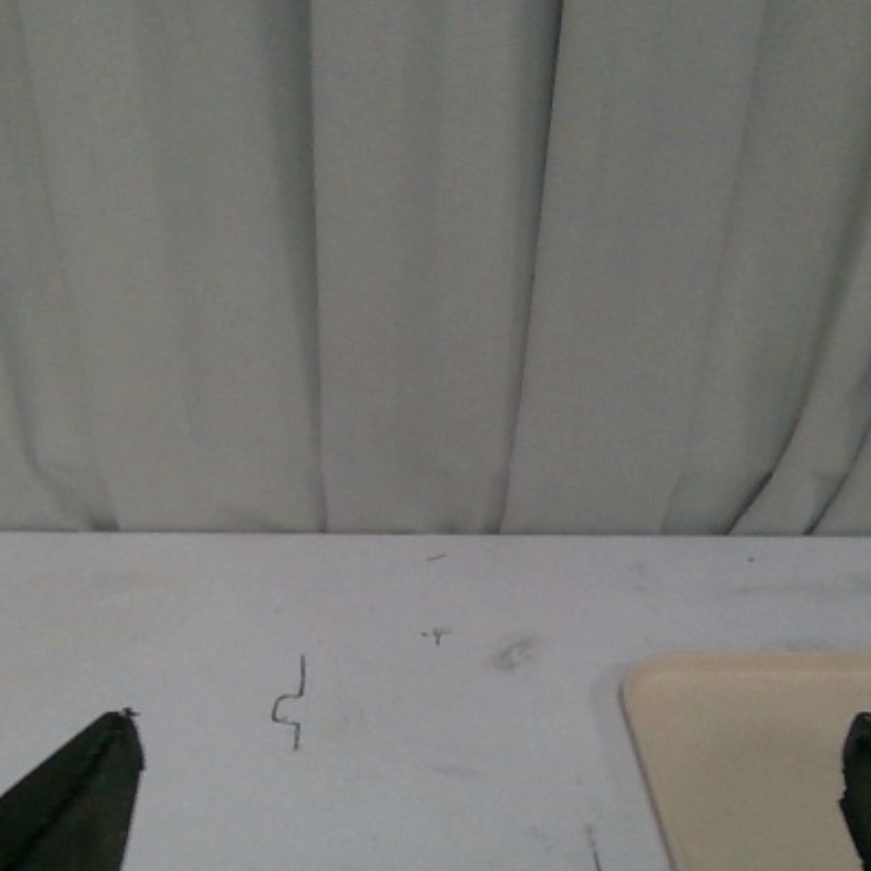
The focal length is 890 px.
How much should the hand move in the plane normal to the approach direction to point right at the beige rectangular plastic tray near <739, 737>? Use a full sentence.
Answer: In the tool frame, pointing the fingers straight at the beige rectangular plastic tray near <739, 737> calls for a shift of 16.8cm to the right and 25.0cm down.
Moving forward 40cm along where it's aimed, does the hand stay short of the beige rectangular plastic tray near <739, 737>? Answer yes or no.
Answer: No
